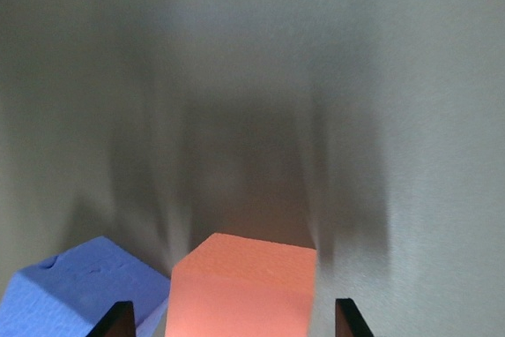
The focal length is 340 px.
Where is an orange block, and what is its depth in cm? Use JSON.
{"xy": [241, 299], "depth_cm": 13.4}
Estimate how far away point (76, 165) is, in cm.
20.6
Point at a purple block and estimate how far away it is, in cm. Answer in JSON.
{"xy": [55, 297], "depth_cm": 14.7}
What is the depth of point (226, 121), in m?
0.19
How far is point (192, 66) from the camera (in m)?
0.19
